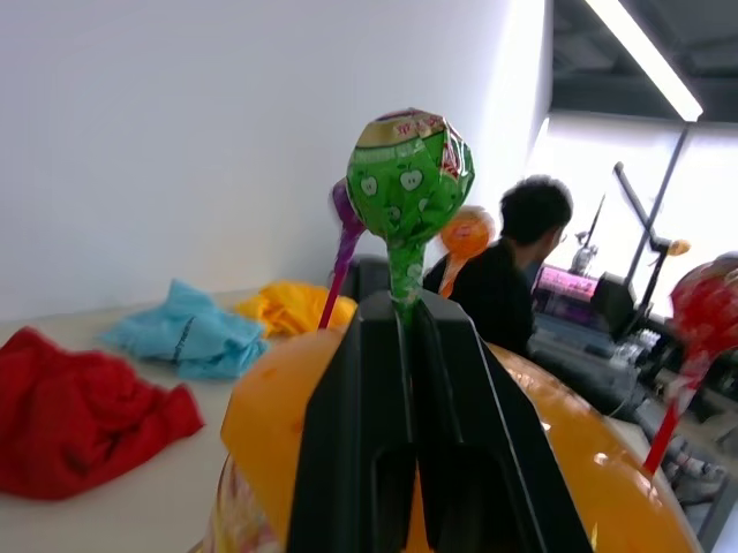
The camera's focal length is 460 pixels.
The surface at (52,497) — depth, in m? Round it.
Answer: 0.30
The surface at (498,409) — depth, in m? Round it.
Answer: 0.06
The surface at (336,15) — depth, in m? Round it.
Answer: 0.81
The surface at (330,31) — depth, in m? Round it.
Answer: 0.81
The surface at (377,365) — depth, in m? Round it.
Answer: 0.07
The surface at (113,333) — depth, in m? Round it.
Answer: 0.54
